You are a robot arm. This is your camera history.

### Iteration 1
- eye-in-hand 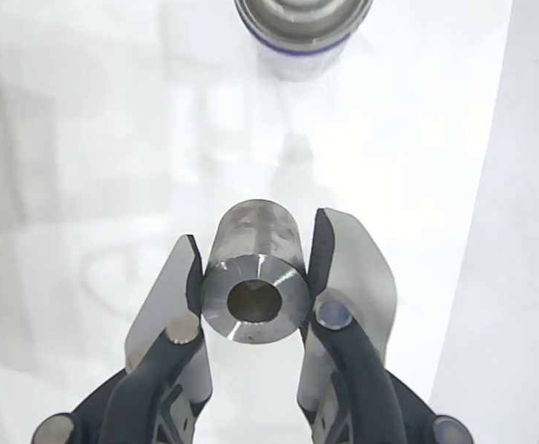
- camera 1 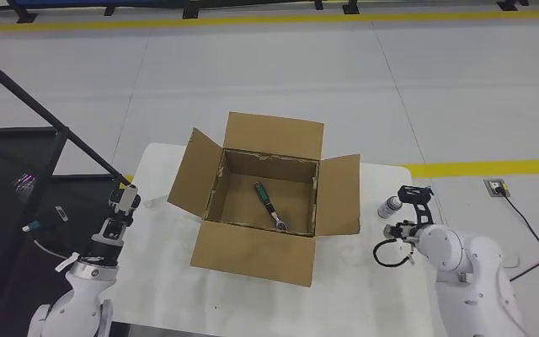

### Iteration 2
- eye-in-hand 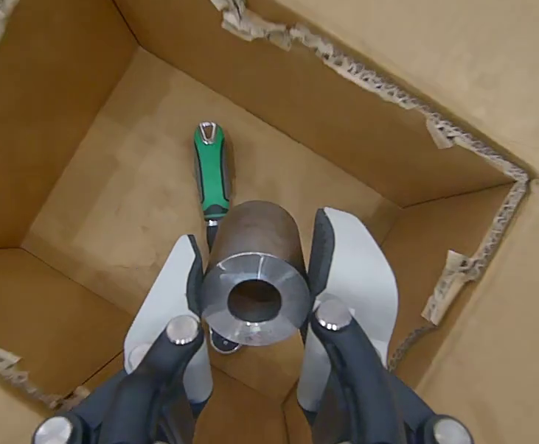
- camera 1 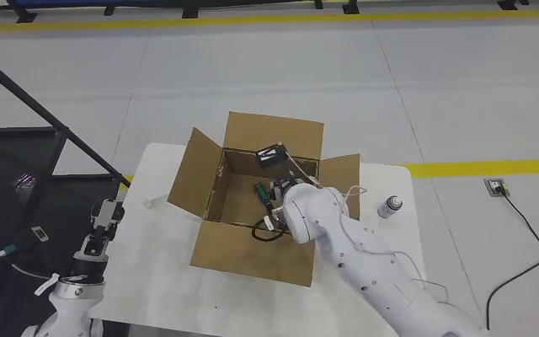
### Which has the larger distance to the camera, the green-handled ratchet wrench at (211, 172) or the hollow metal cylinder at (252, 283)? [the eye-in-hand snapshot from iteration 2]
The green-handled ratchet wrench lies farther out.

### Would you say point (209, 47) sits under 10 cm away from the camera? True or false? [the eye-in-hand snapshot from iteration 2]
false

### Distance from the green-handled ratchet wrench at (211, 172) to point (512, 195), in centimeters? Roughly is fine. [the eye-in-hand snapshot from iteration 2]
Close to 22 cm.

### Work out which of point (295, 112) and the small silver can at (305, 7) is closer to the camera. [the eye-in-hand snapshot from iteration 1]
Pretty sure it's the small silver can at (305, 7).

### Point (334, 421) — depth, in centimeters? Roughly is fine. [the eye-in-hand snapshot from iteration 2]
That's 8 cm.

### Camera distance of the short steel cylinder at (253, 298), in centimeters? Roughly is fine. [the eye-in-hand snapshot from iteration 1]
I'd estimate 11 cm.

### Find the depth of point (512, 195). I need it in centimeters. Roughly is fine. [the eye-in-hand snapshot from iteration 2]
Estimated at 19 cm.

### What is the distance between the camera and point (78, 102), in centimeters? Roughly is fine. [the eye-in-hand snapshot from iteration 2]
The camera is 29 cm from point (78, 102).

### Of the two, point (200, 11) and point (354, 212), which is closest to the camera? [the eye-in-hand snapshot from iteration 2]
That's point (200, 11).

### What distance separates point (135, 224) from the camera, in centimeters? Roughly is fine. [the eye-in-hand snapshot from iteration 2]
Roughly 33 cm.

